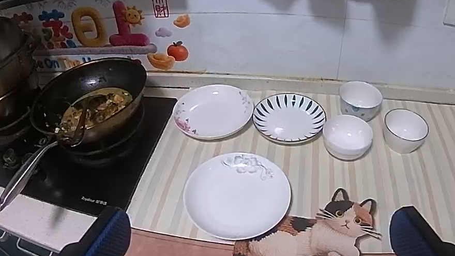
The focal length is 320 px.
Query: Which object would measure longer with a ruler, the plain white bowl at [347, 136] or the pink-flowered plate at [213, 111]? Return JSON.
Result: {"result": "pink-flowered plate"}
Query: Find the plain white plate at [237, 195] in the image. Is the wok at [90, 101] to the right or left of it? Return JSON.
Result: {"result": "left"}
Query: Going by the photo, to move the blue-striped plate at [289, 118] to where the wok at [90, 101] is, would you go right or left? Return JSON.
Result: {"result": "left"}
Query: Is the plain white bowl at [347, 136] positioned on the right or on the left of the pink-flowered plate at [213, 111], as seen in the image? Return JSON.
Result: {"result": "right"}
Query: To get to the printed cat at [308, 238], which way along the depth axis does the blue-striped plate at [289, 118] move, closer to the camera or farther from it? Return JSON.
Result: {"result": "closer"}
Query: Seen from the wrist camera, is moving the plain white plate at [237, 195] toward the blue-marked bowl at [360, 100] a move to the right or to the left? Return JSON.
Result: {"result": "right"}
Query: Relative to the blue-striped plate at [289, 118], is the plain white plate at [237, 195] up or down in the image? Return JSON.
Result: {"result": "down"}
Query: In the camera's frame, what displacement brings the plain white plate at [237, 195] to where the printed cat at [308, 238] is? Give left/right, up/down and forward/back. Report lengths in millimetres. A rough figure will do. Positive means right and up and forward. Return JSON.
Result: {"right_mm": 143, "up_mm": -69, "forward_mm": -83}
